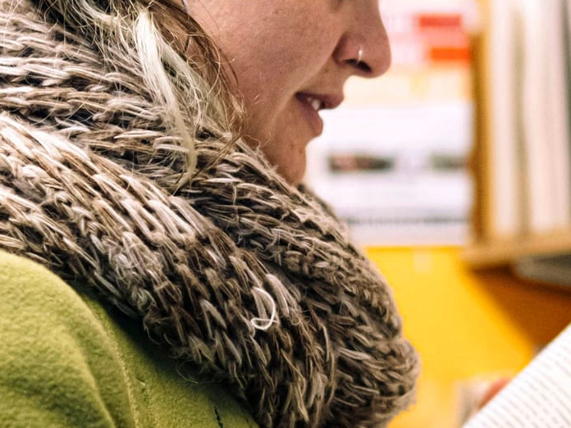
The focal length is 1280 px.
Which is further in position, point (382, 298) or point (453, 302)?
point (453, 302)

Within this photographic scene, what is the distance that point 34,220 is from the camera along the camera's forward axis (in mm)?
695

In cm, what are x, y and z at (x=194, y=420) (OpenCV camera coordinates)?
(-5, 11, 73)

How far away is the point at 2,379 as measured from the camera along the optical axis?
61 cm

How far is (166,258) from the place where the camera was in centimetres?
71

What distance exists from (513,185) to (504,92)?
0.41 ft

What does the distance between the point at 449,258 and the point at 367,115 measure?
0.76 feet

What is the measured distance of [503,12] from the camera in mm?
1632

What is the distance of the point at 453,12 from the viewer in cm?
173

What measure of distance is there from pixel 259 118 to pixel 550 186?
754 millimetres

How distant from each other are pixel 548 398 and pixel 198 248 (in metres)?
0.31

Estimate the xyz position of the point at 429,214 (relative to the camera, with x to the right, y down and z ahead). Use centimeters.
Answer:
(20, 0, 175)

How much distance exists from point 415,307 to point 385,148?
222mm

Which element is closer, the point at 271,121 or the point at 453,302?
the point at 271,121

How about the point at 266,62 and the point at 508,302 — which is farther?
the point at 508,302

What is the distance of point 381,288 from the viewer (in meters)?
0.89

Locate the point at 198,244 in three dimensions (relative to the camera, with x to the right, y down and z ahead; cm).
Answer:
(-5, 2, 73)

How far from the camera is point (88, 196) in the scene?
71 centimetres

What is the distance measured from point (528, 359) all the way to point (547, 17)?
52 centimetres

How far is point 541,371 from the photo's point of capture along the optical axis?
0.92m

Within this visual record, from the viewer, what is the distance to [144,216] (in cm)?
72
